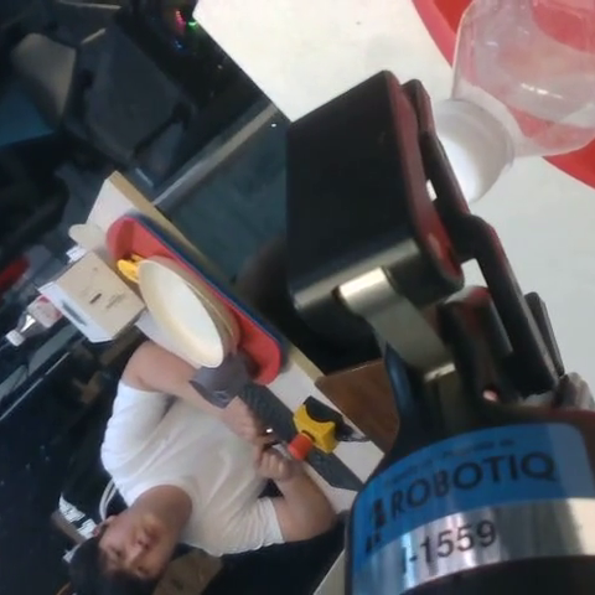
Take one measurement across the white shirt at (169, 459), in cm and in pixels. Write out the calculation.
True span ~ 50.9 cm
Edges: (109, 420), (280, 532)
Apparent span = sqrt((280 - 109)**2 + (532 - 420)**2) = 204 px
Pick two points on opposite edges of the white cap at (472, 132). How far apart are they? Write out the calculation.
True span ~ 3.0 cm
Edges: (458, 101), (494, 181)
Apparent span = sqrt((494 - 458)**2 + (181 - 101)**2) = 88 px
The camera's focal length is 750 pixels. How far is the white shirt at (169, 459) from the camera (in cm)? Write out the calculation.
Depth = focal length * true span / apparent span = 750 * 50.9 / 204 = 187.1 cm
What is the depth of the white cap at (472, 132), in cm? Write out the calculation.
Depth = focal length * true span / apparent span = 750 * 3.0 / 88 = 25.6 cm
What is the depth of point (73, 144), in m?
2.880
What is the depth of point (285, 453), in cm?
171.0
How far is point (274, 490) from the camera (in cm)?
192.4
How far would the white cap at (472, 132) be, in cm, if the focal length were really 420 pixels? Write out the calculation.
Depth = focal length * true span / apparent span = 420 * 3.0 / 88 = 14.3 cm
